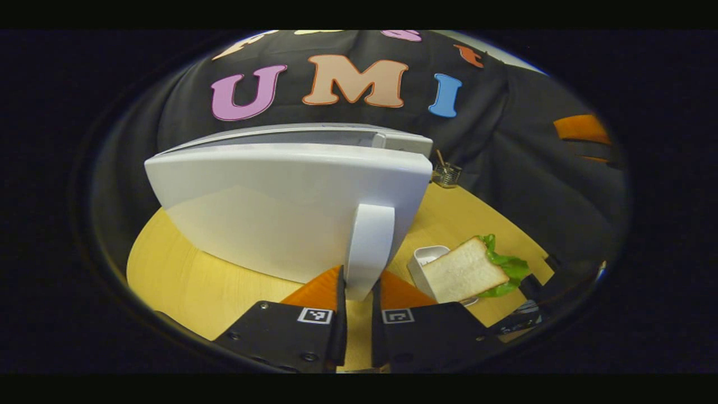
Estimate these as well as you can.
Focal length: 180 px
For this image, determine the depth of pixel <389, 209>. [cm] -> Somewhere near 10.9 centimeters.
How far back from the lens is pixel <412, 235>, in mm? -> It's about 371 millimeters away.
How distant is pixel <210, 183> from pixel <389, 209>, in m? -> About 0.147 meters, straight-line.
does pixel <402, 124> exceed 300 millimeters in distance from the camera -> yes
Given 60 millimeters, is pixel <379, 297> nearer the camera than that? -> no
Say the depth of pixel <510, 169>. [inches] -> Its depth is about 23.6 inches.
